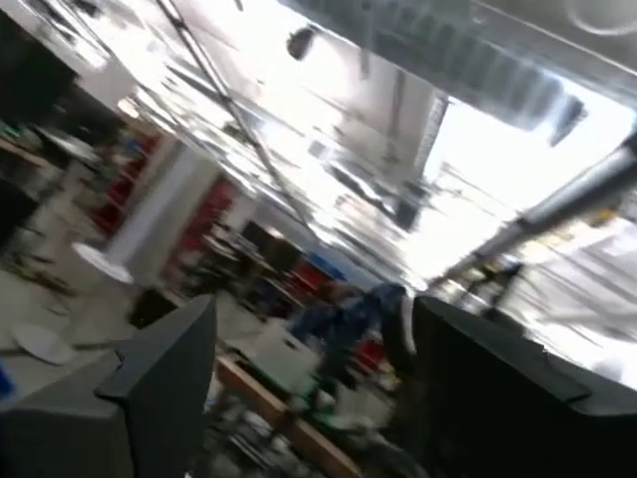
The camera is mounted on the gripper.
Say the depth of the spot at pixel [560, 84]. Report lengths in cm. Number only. 227
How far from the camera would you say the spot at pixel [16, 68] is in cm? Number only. 325
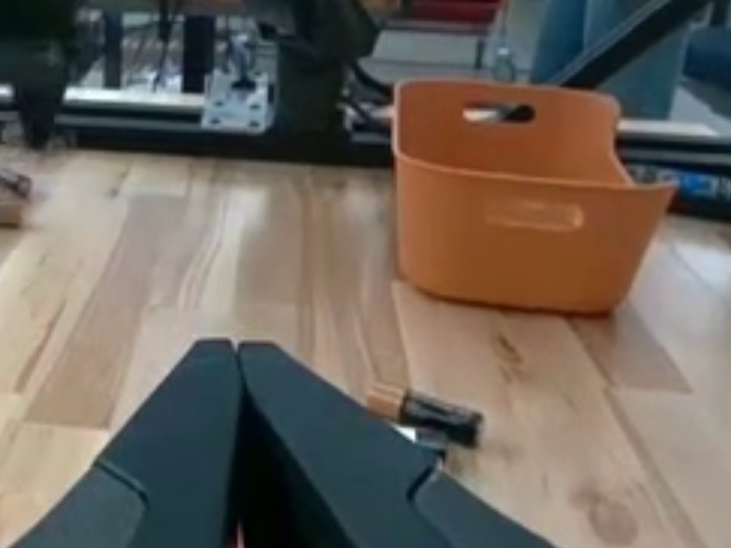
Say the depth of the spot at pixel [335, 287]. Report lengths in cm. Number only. 56
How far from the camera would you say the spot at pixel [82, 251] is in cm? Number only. 57
